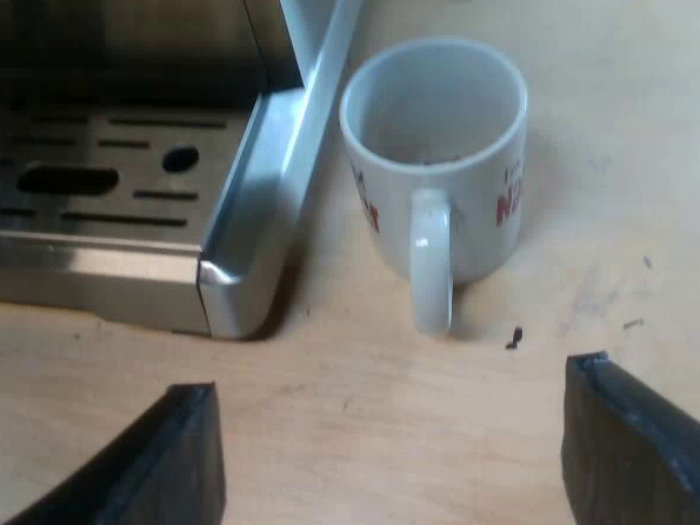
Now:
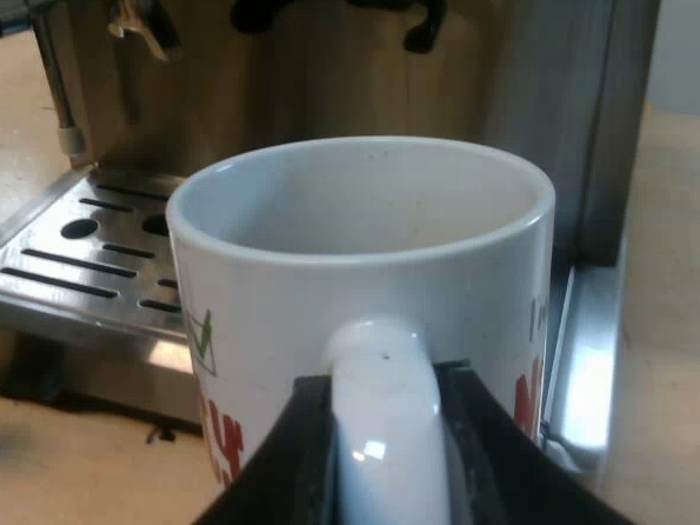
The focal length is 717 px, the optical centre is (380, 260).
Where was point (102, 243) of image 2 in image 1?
out of view
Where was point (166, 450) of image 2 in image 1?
out of view
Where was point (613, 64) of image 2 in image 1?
out of view
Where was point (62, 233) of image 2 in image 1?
out of view
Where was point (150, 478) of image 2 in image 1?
out of view
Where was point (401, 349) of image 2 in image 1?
moved
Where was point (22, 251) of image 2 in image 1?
out of view
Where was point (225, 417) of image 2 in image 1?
moved
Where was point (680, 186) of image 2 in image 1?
out of view
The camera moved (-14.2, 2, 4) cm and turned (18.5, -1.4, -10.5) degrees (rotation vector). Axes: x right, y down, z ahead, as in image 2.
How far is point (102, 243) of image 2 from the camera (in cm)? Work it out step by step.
In image 1: out of view, so can't triangulate
Depth ~ 38.4 cm
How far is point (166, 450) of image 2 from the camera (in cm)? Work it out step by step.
In image 1: out of view, so can't triangulate
Depth ~ 34.5 cm
